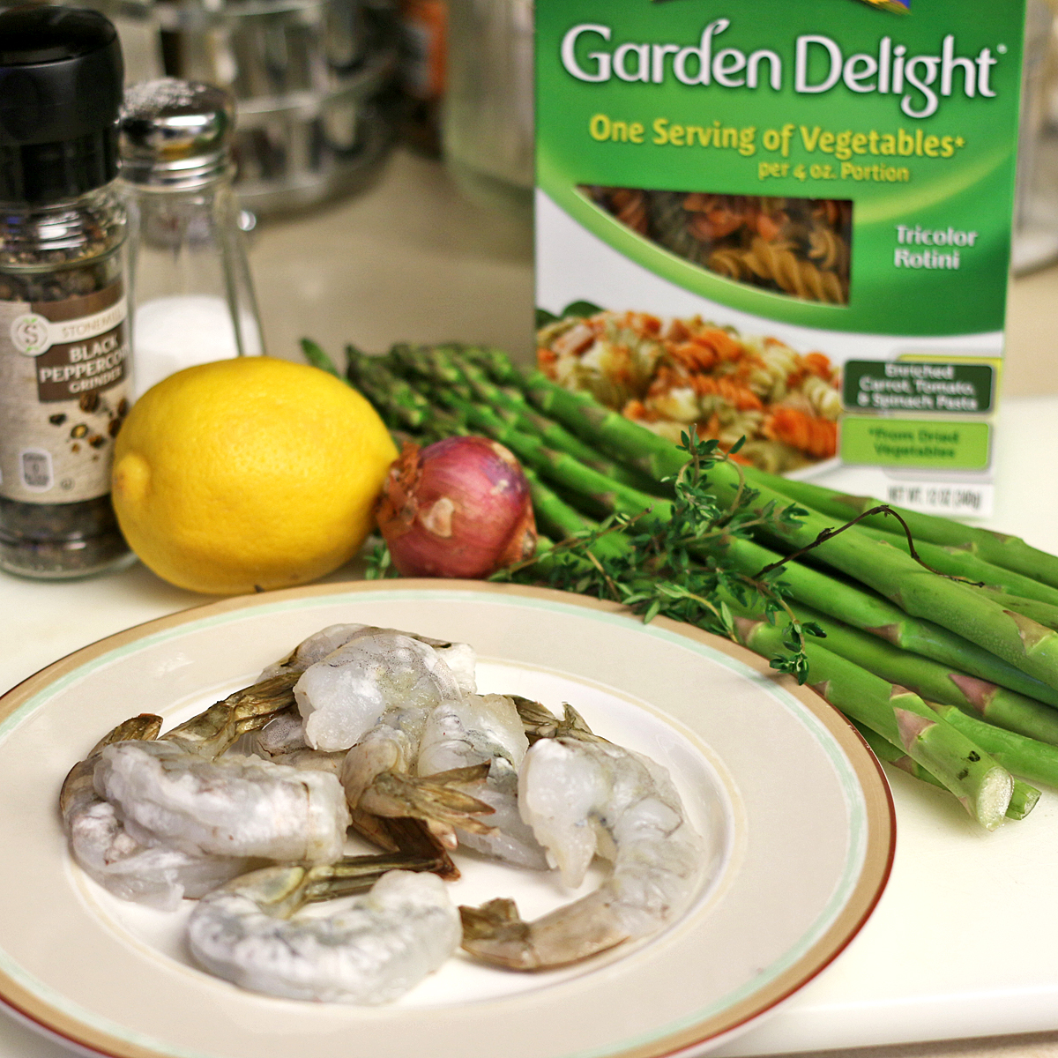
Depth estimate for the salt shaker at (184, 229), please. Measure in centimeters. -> 65.5cm
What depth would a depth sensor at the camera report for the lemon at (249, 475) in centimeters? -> 56.6cm
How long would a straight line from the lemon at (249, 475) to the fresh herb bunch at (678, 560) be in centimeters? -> 12.2cm
